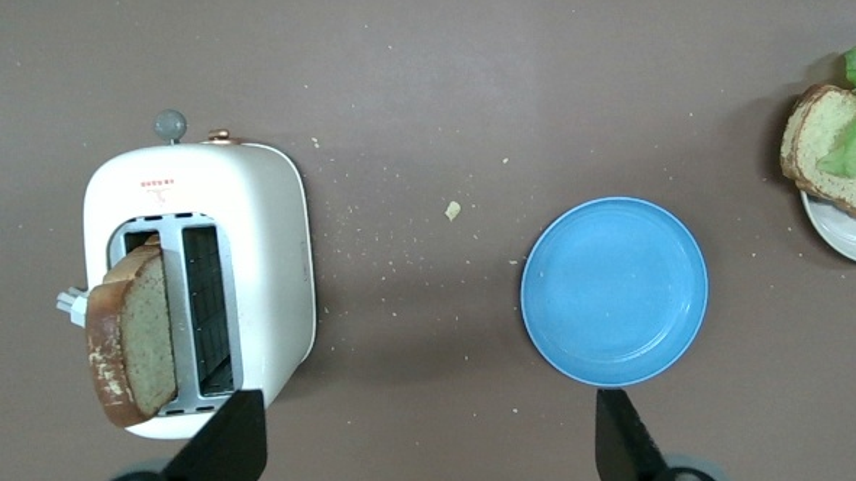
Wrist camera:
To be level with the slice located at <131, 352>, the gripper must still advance 18.2cm.
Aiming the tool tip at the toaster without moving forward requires 17.2cm to the left and 3.2cm up.
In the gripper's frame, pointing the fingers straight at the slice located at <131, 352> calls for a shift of 20.3cm to the left and 5.8cm down.
